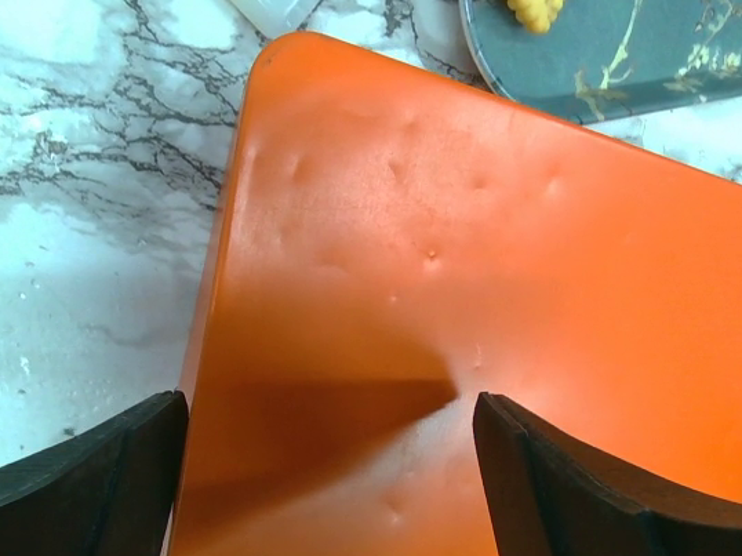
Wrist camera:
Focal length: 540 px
lateral move to align with the teal floral tray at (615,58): Right 0.111 meters.
the teal floral tray depth estimate: 0.214 meters.
